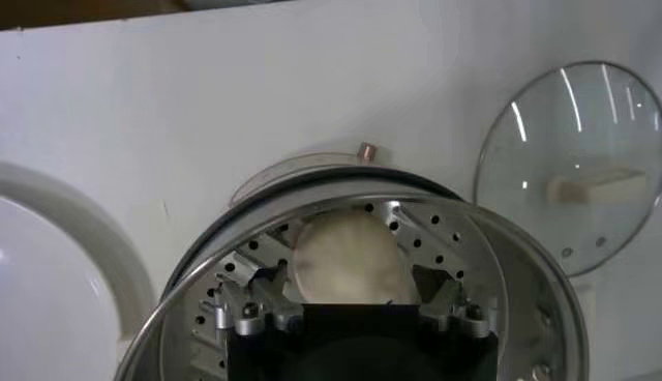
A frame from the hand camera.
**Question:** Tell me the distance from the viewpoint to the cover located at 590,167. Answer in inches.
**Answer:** Its depth is about 17.5in.

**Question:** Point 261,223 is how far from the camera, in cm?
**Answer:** 20.3cm or so.

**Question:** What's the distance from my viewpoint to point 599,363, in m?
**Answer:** 0.534m or so.

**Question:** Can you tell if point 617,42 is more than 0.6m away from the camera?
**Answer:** No.

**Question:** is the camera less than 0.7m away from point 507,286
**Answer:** Yes.

